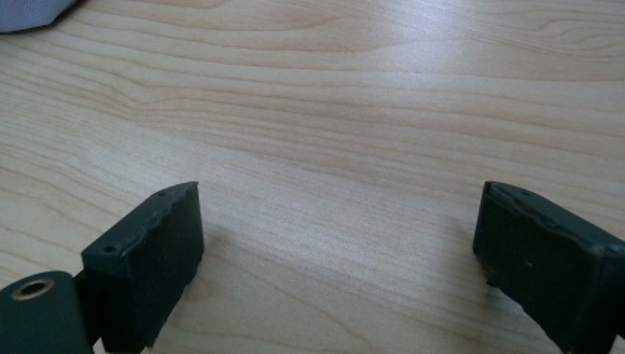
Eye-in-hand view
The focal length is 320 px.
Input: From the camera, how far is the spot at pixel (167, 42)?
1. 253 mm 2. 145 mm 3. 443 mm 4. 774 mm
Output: 2. 145 mm
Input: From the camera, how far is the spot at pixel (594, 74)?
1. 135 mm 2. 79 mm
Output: 1. 135 mm
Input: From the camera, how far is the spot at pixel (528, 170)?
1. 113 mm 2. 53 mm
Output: 1. 113 mm
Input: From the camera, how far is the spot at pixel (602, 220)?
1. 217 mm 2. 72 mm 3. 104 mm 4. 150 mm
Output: 3. 104 mm
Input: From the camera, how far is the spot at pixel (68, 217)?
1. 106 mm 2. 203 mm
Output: 1. 106 mm
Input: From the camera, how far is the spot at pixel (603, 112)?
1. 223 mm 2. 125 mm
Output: 2. 125 mm
